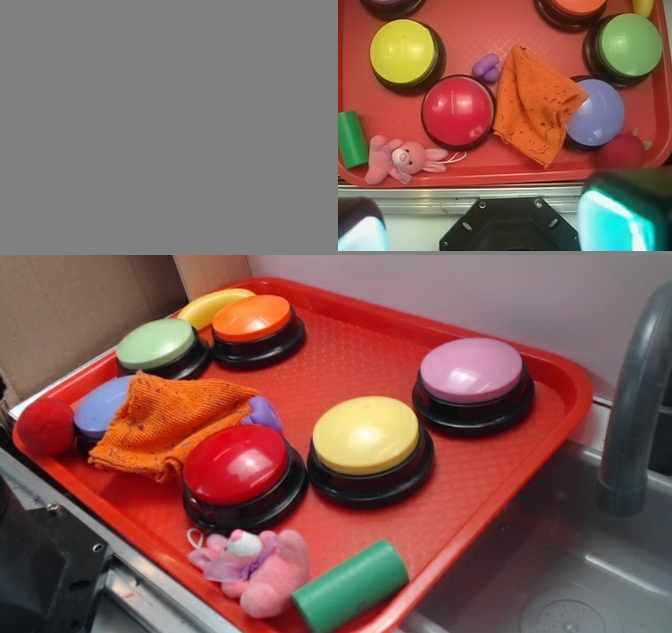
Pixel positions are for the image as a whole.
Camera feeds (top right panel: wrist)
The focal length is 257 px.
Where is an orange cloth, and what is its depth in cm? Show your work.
Position in the image: (533, 103)
Opposite edges: (507, 144), (554, 69)
Span in pixels = √((554 - 507)² + (144 - 69)²) = 89 px
Real span ≈ 9.2 cm
Depth = focal length · real span / span in pixels = 257 · 9.2 / 89 = 26.6 cm
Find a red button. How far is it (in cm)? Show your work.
Position in the image: (458, 111)
Opposite edges: (458, 75), (458, 150)
Span in pixels = 150 - 75 = 75 px
Real span ≈ 8.1 cm
Depth = focal length · real span / span in pixels = 257 · 8.1 / 75 = 27.8 cm
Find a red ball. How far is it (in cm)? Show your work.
Position in the image: (622, 151)
Opposite edges: (598, 151), (645, 149)
Span in pixels = √((645 - 598)² + (151 - 149)²) = 47 px
Real span ≈ 4.5 cm
Depth = focal length · real span / span in pixels = 257 · 4.5 / 47 = 24.6 cm
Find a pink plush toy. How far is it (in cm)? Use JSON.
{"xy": [401, 159], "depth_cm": 26.6}
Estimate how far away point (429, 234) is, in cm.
28.4
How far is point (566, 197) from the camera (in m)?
0.286
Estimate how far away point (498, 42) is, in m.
0.300
